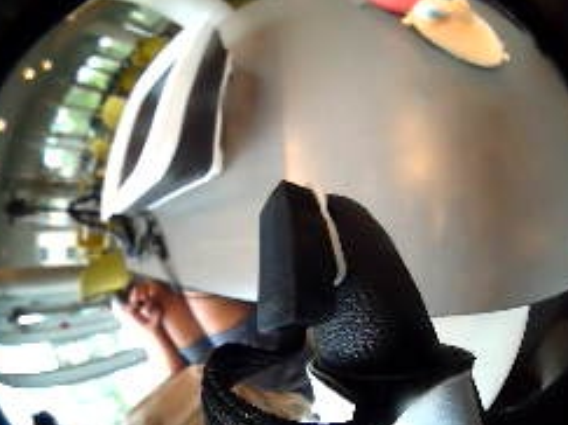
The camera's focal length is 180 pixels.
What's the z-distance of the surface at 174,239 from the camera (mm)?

Around 236 millimeters.

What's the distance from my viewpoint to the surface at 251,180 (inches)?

Around 7.4 inches.

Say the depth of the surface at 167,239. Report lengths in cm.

Around 24.6 centimeters.

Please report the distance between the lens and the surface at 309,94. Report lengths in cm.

Around 17.1 centimeters.

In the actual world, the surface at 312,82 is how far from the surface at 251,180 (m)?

Around 0.126 meters.

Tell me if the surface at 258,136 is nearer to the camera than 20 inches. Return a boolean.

True

